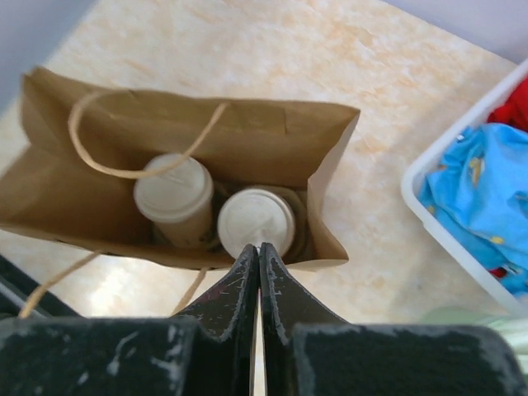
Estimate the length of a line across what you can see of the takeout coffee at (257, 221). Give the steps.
Physical size ≈ 9.2 cm
Edges: (217, 224), (295, 220)
Size in the image = √((295 - 217)² + (224 - 220)²) = 78 px
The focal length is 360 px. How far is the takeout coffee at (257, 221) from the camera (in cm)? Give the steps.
Distance = focal length × physical size / size in the image = 360 × 9.2 / 78 = 42.5 cm
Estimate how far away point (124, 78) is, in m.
0.612
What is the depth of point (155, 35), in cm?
62.8
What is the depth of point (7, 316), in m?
0.506
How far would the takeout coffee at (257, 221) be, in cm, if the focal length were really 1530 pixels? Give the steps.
Distance = focal length × physical size / size in the image = 1530 × 9.2 / 78 = 180.5 cm
